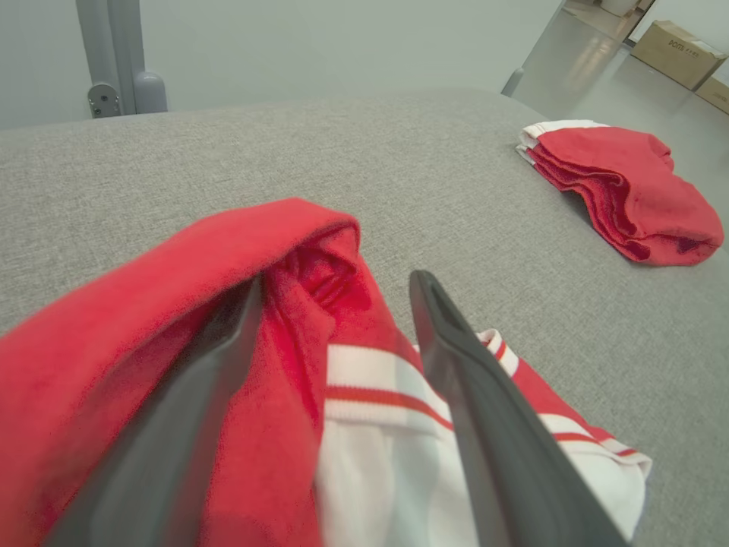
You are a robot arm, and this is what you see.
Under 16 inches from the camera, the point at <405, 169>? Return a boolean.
True

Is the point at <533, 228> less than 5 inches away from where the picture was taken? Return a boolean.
False

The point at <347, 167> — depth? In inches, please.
9.9 inches

